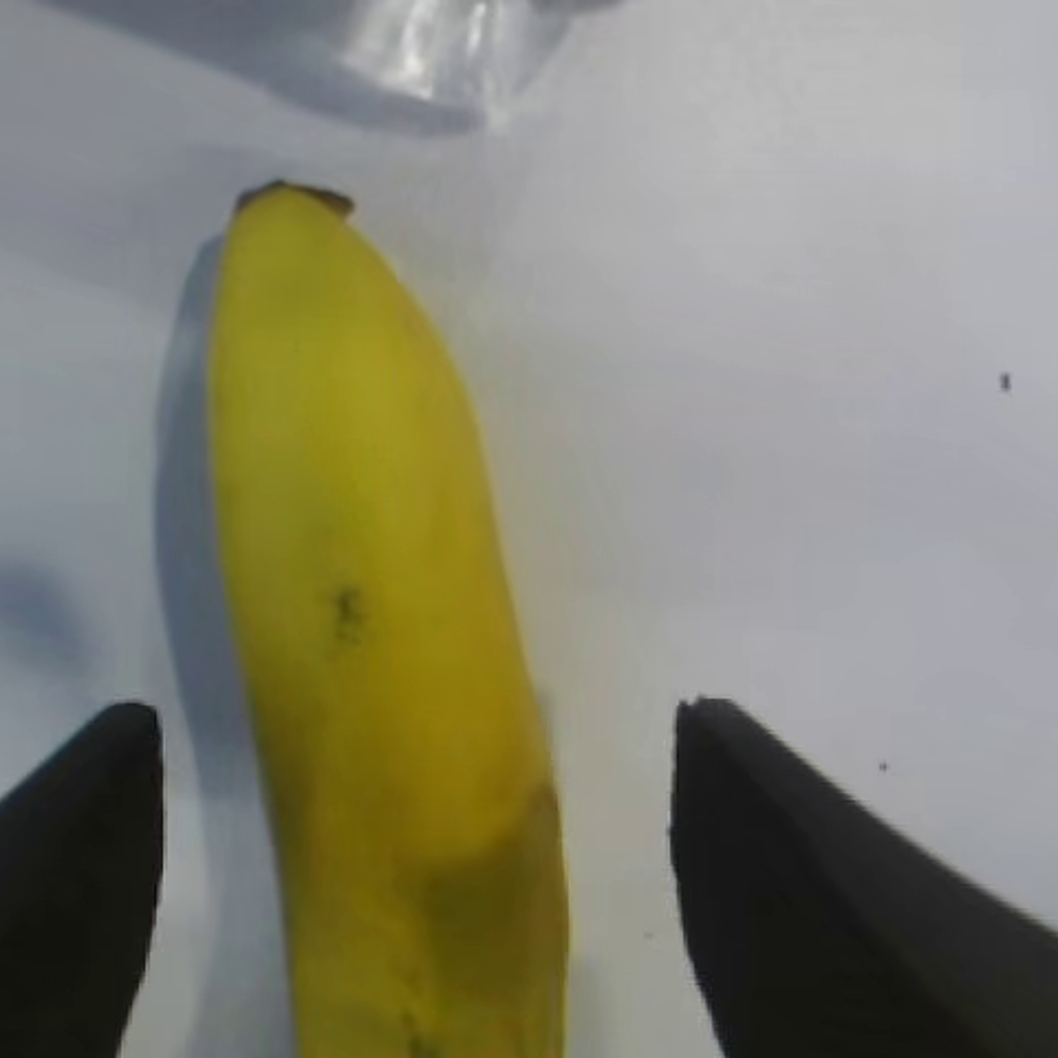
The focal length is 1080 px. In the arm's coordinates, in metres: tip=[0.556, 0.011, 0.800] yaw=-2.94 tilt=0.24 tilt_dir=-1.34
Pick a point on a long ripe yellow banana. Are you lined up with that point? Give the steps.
Long ripe yellow banana: at (375, 660)
Where the gripper would land: (419, 778)
Offset right in the image ≈ -0.004 m
Offset up in the image ≈ 0.015 m
Image right, in the arm's axes = (cos(yaw), sin(yaw)) = (cos(-2.94), sin(-2.94)) = (-0.980, -0.200)
Image up, in the arm's axes = (-sin(yaw), cos(yaw)) = (0.200, -0.980)
Move = offset right × image right + offset up × image up = -0.004 × (-0.980, -0.200) + 0.015 × (0.200, -0.980) = (0.007, -0.014) m
Goal = tip + move = (0.556, 0.011) + (0.007, -0.014) = (0.563, -0.003) m
Distance to move = √(0.007² + (-0.014)²) = 0.016 m
Lined up (within 0.02 m)? 0.016 < 0.02, so yes
